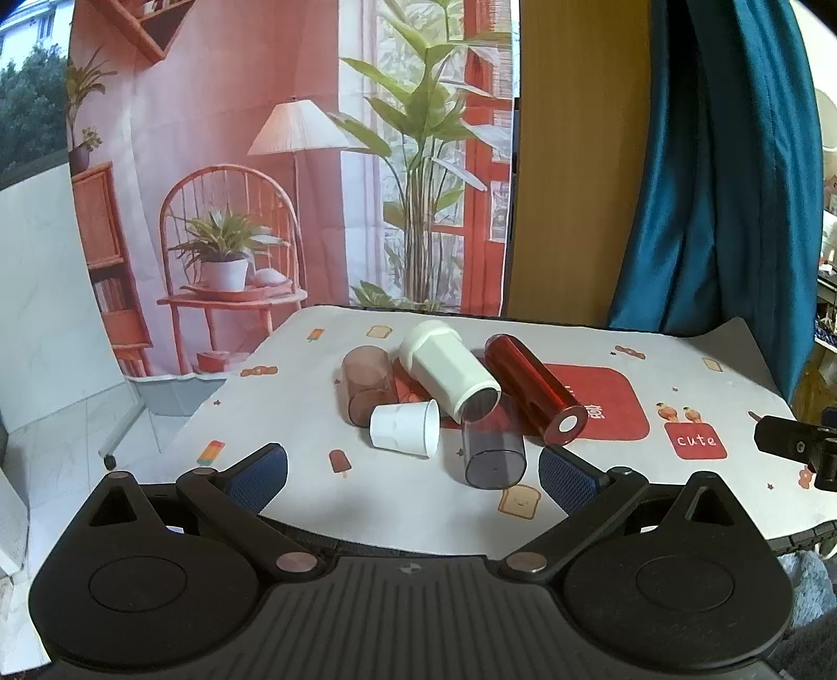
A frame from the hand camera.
The width across the small white cup at column 408, row 428 works out to 5.4 cm.
The vector from the brown translucent cup at column 367, row 366 to the small white cup at column 408, row 428 has a length of 11.3 cm.
Along its longest axis, the small white cup at column 408, row 428 measures 7.9 cm.
Along the camera's viewing axis, the brown translucent cup at column 367, row 366 is 48.9 cm out.
